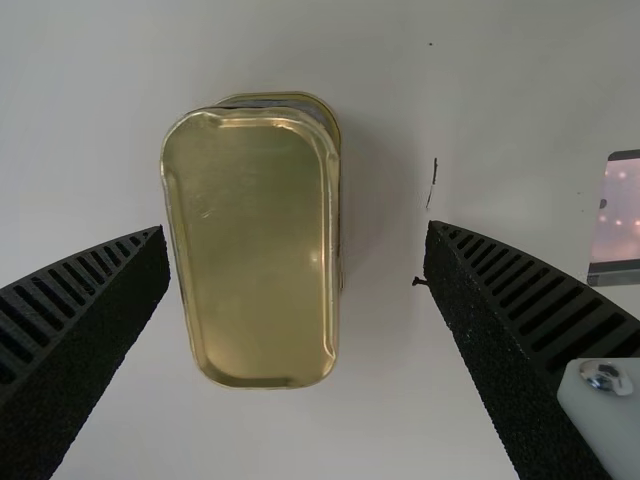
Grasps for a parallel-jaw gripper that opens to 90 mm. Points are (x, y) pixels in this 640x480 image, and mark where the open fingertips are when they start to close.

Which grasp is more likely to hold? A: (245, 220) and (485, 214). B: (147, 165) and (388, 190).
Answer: B

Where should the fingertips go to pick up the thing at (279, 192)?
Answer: [[158, 246], [387, 228]]

